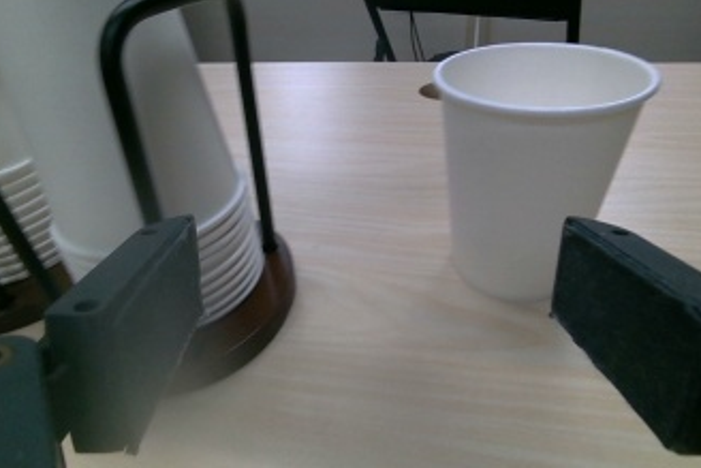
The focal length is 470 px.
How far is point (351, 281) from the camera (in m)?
0.216
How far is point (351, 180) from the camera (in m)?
0.294
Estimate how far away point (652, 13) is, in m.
1.255
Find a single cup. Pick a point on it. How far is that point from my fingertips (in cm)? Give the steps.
Where the fingertips would meet: at (373, 238), depth: about 11.2 cm
Single cup: at (539, 169), depth: about 15.4 cm
Ahead = object depth - fingertip depth = 15.4 - 11.2 = 4.2 cm
Right of the fingertips: about 5.9 cm
Down from the fingertips: about -2.0 cm
Distance = sqrt(ahead^2 + right^2 + down^2) = sqrt(4.2^2 + 5.9^2 + (-2.0)^2) = 7.5 cm
